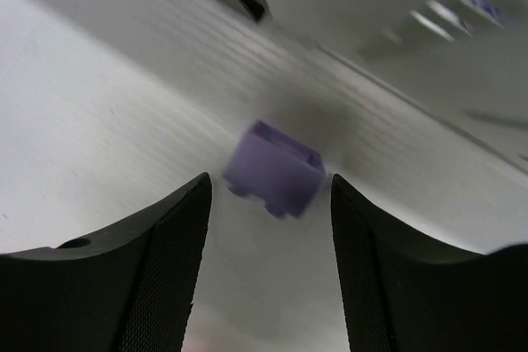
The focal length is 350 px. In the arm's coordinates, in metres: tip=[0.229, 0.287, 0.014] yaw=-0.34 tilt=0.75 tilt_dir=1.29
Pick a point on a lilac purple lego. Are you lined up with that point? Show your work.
Lilac purple lego: pixel (273, 170)
Spot straight below the gripper: (269, 183)
Offset right in the picture ~ 0.004 m
Offset up in the picture ~ 0.012 m
Picture right, in the arm's axes = (cos(yaw), sin(yaw)) = (cos(-0.34), sin(-0.34)) = (0.943, -0.333)
Picture up, in the arm's axes = (-sin(yaw), cos(yaw)) = (0.333, 0.943)
Move = offset right * picture right + offset up * picture up = 0.004 * (0.943, -0.333) + 0.012 * (0.333, 0.943) = (0.008, 0.010) m
Target = tip + move = (0.229, 0.287) + (0.008, 0.010) = (0.237, 0.297) m
Length of the move = sqrt(0.008**2 + 0.010**2) = 0.013 m
Lined up (within 0.02 m)? 0.013 < 0.02, so yes
